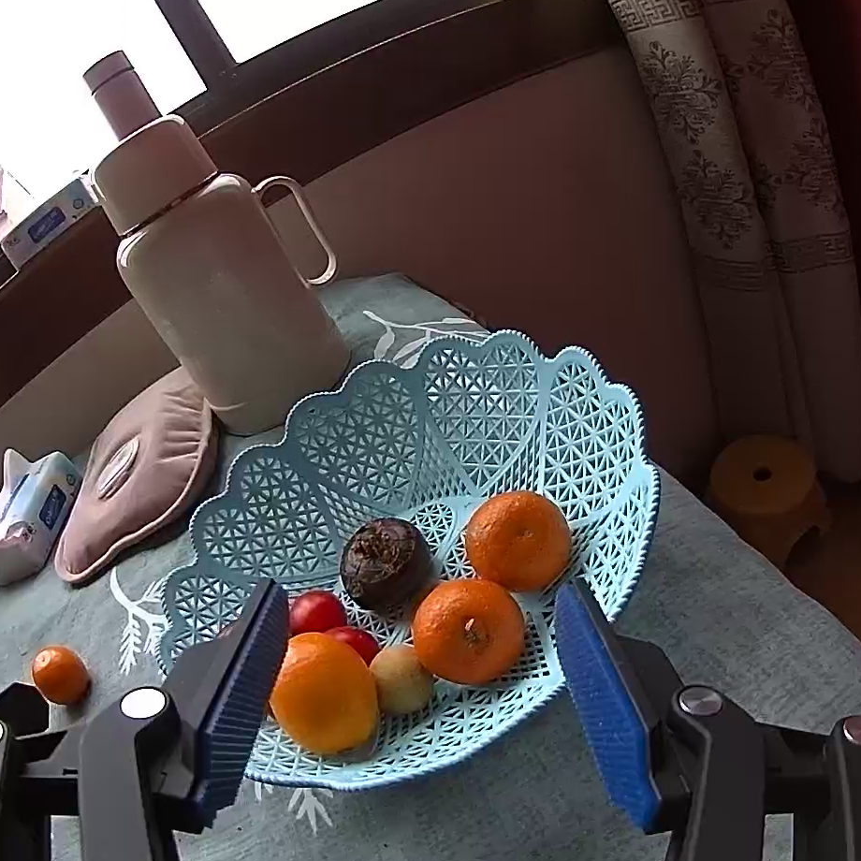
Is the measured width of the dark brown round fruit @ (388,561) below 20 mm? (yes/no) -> No
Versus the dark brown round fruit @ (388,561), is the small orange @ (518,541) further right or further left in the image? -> right
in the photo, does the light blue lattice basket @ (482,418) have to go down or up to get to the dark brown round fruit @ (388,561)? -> down
